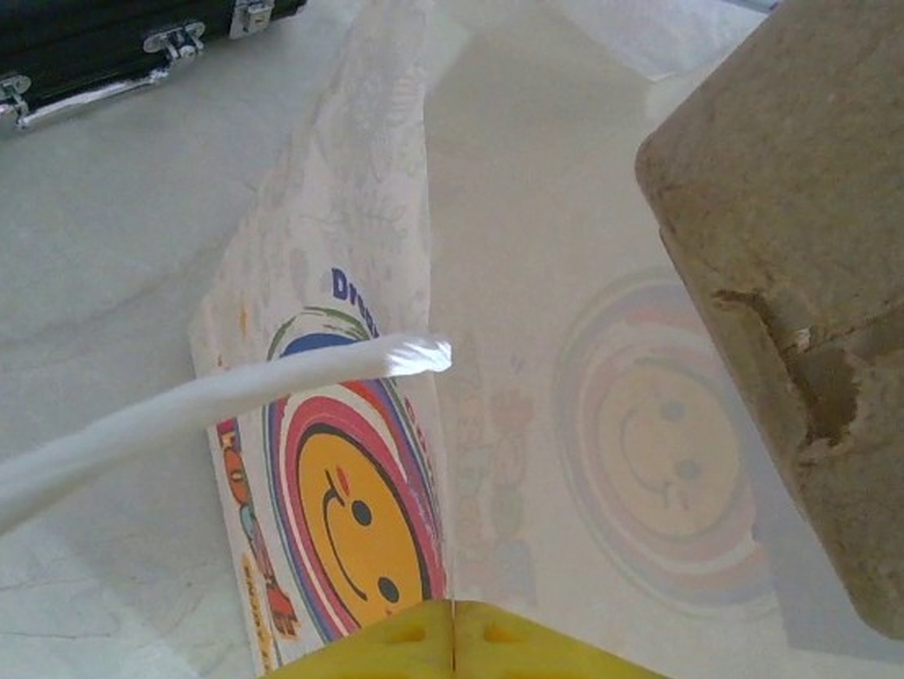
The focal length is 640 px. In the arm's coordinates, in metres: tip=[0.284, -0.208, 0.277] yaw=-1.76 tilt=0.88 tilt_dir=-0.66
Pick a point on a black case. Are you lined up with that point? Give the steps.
Black case: pixel (20, 64)
Spot straight below the gripper: (197, 611)
Error right in the image: about -0.107 m
Error up in the image: about 0.236 m
Image right, in the arm's axes = (cos(yaw), sin(yaw)) = (cos(-1.76), sin(-1.76)) = (-0.188, -0.982)
Image up, in the arm's axes = (-sin(yaw), cos(yaw)) = (0.982, -0.188)
Move = error right * image right + error up * image up = -0.107 * (-0.188, -0.982) + 0.236 * (0.982, -0.188) = (0.252, 0.061) m
New position = tip + move = (0.284, -0.208) + (0.252, 0.061) = (0.536, -0.147) m
Distance to move = sqrt(0.252^2 + 0.061^2) = 0.259 m
Lined up (within 0.02 m)? 0.259 >= 0.02, so no
